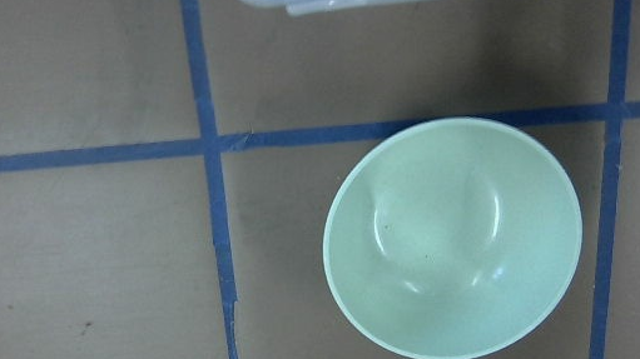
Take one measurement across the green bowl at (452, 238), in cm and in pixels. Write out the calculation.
True size ≈ 13.5 cm
Edge pixels: (360, 332), (544, 148)
Size in pixels = √((544 - 360)² + (332 - 148)²) = 260 px
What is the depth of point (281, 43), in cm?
32.6
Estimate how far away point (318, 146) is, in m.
0.344
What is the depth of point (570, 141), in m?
0.344
